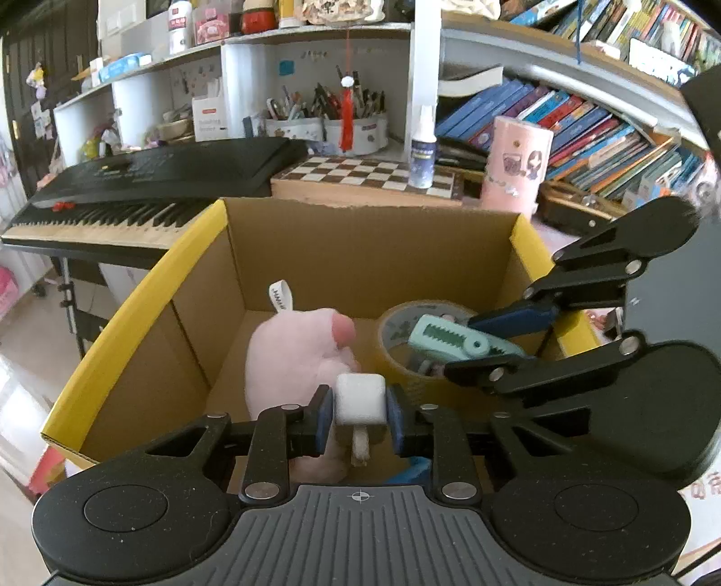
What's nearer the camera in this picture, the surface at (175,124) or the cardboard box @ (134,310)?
the cardboard box @ (134,310)
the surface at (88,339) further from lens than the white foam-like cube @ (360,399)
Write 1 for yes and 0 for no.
1
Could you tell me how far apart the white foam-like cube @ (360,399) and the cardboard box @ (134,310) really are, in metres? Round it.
0.13 m
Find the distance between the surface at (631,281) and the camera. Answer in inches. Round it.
4 in
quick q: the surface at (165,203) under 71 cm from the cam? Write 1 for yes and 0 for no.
1
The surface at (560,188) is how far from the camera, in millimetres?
474 mm
